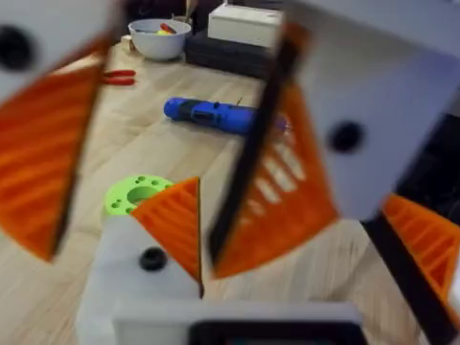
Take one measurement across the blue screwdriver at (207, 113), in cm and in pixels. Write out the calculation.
Real size: about 4.1 cm
Edge pixels: (205, 126), (210, 102)
Size in the image = sqrt((210 - 205)^2 + (126 - 102)^2) = 25 px
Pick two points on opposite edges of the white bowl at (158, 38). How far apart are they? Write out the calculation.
Real size: about 12.7 cm
Edge pixels: (131, 39), (185, 39)
Size in the image = 185 - 131 = 54 px
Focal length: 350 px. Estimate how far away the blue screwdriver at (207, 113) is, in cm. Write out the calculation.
Distance from the camera = focal length * real size / size in the image = 350 * 4.1 / 25 = 57.4 cm
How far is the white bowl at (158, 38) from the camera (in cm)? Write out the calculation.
Distance from the camera = focal length * real size / size in the image = 350 * 12.7 / 54 = 82.3 cm
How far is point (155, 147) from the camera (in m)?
0.538
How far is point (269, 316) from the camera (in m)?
0.094
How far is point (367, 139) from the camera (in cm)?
10.4
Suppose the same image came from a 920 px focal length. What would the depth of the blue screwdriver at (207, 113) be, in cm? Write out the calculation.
Distance from the camera = focal length * real size / size in the image = 920 * 4.1 / 25 = 150.9 cm
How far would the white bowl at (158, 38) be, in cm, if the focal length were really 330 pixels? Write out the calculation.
Distance from the camera = focal length * real size / size in the image = 330 * 12.7 / 54 = 77.6 cm
